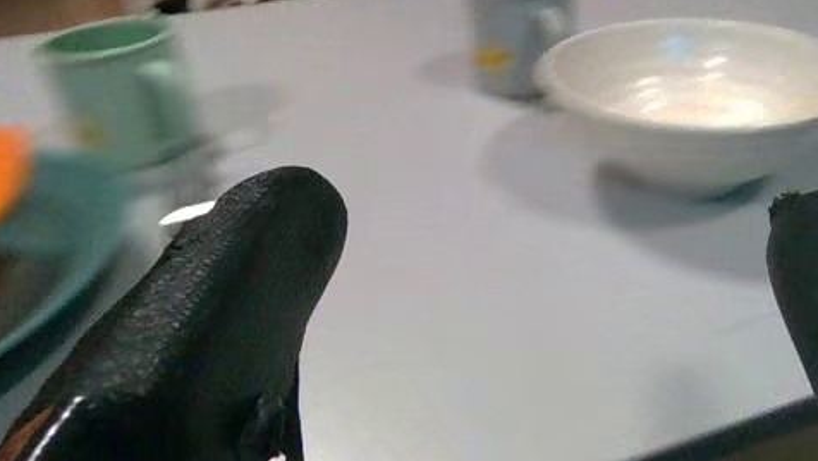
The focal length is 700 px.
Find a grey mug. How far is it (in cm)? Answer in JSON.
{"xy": [516, 31], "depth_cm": 44.4}
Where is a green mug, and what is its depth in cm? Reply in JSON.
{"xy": [119, 88], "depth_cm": 38.0}
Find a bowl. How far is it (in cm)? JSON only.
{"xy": [702, 92], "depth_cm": 39.9}
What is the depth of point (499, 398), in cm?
25.1
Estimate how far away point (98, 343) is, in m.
0.060
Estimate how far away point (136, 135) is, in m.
0.393
